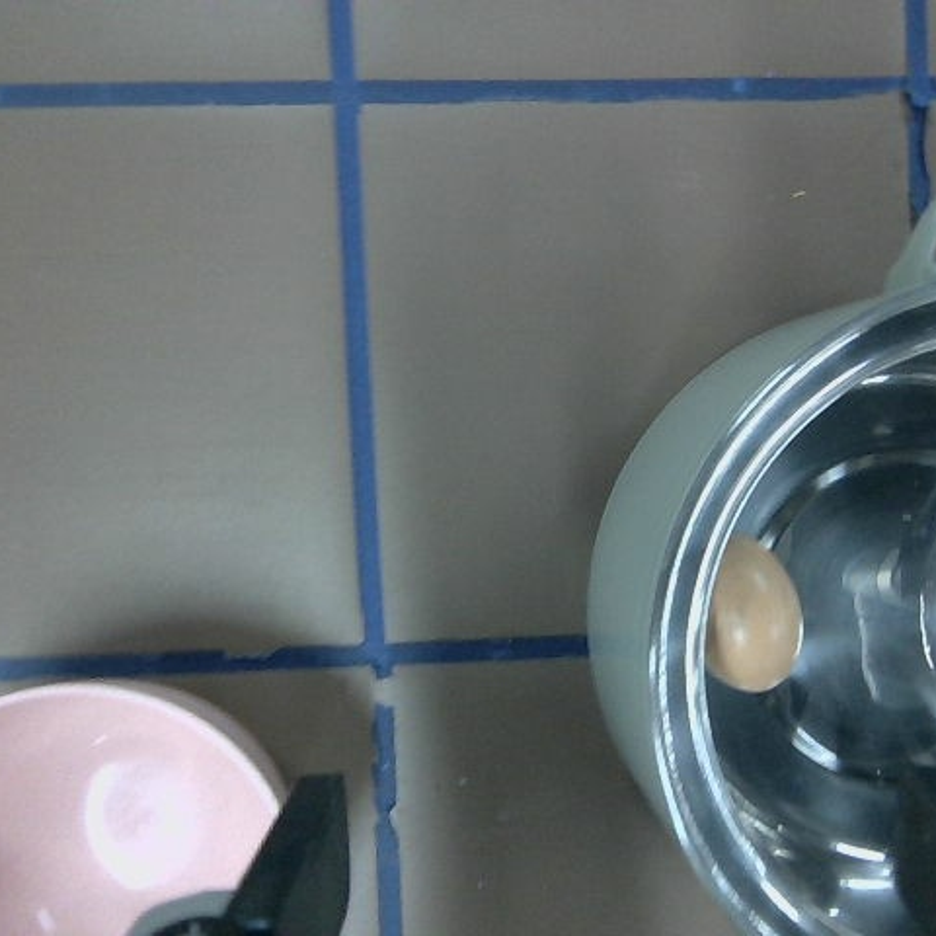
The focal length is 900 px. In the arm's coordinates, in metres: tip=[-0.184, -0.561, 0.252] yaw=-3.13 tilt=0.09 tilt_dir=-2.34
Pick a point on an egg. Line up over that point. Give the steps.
Egg: at (755, 632)
Going straight down, the gripper lands at: (537, 575)
Error right in the picture ≈ 0.071 m
Error up in the picture ≈ -0.006 m
Picture right, in the arm's axes = (cos(yaw), sin(yaw)) = (cos(-3.13), sin(-3.13)) = (-1.000, -0.012)
Picture up, in the arm's axes = (-sin(yaw), cos(yaw)) = (0.012, -1.000)
Move = error right × picture right + error up × picture up = 0.071 × (-1.000, -0.012) + (-0.006) × (0.012, -1.000) = (-0.071, 0.005) m
Target = tip + move = (-0.184, -0.561) + (-0.071, 0.005) = (-0.255, -0.556) m
Distance to move = √((-0.071)² + 0.005²) = 0.071 m
Lined up to begin with (within 0.02 m)? 0.071 ≥ 0.02, so no
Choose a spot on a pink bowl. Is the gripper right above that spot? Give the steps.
Pink bowl: at (82, 804)
Going straight down, the gripper lands at: (537, 575)
Error right in the picture ≈ -0.190 m
Error up in the picture ≈ -0.087 m
Picture right, in the arm's axes = (cos(yaw), sin(yaw)) = (cos(-3.13), sin(-3.13)) = (-1.000, -0.012)
Picture up, in the arm's axes = (-sin(yaw), cos(yaw)) = (0.012, -1.000)
Move = error right × picture right + error up × picture up = -0.190 × (-1.000, -0.012) + (-0.087) × (0.012, -1.000) = (0.189, 0.089) m
Target = tip + move = (-0.184, -0.561) + (0.189, 0.089) = (0.005, -0.472) m
Distance to move = √(0.189² + 0.089²) = 0.209 m
Lined up (within 0.02 m)? 0.209 ≥ 0.02, so no
